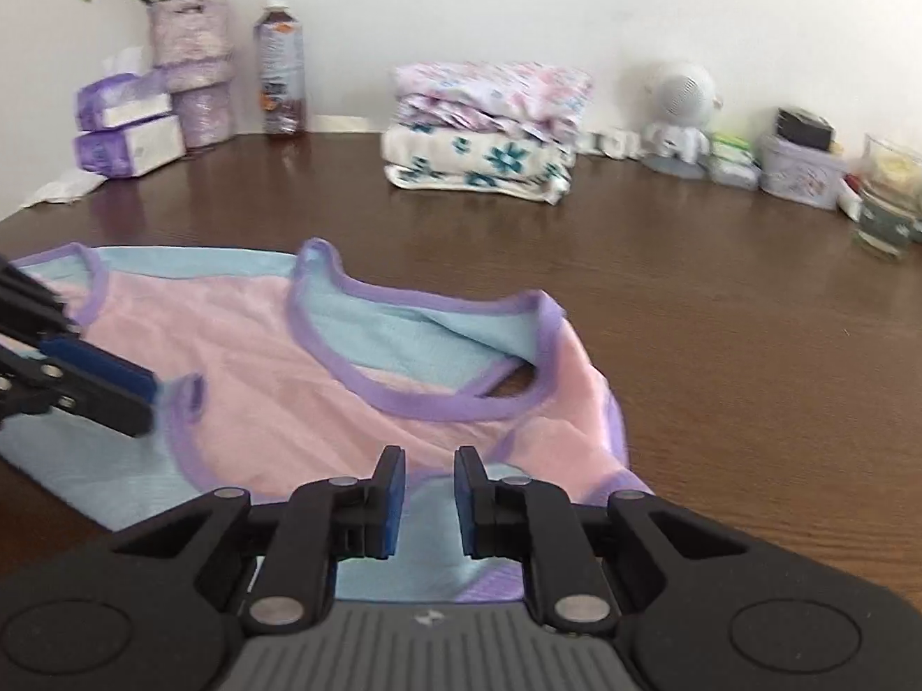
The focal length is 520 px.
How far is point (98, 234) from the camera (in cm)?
44.1
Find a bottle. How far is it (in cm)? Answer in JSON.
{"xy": [279, 38], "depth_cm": 60.9}
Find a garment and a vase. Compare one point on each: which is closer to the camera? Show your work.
Garment: pixel (422, 157), depth ≈ 46.5 cm
Vase: pixel (189, 31), depth ≈ 59.7 cm
Compare the depths: 46.5 < 59.7
Closer: garment
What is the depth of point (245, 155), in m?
0.630
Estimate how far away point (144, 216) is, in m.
0.468
